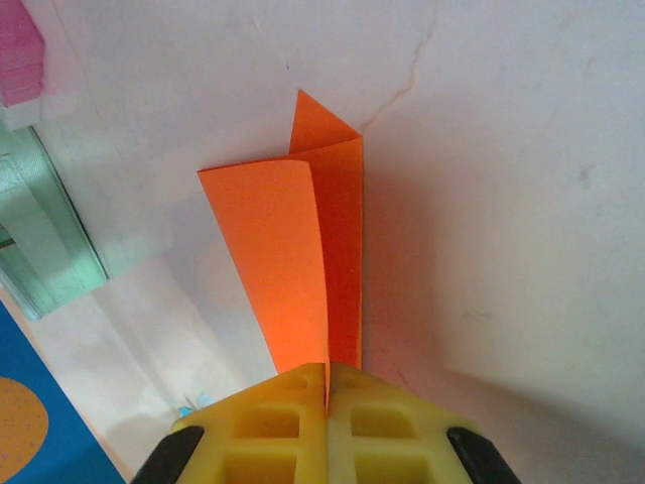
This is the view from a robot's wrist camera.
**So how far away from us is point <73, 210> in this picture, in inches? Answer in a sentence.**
From where the picture was taken, point <73, 210> is about 16.1 inches away.

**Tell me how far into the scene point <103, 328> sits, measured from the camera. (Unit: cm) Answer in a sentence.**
The distance between the lens and point <103, 328> is 69.2 centimeters.

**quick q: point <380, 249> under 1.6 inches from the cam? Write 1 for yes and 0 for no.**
0

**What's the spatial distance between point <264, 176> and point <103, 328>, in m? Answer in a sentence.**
The distance separating point <264, 176> and point <103, 328> is roughly 0.712 meters.

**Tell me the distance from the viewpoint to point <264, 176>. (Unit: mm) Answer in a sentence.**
From where the picture was taken, point <264, 176> is about 106 millimeters away.

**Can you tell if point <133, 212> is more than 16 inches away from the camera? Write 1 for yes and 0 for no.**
0

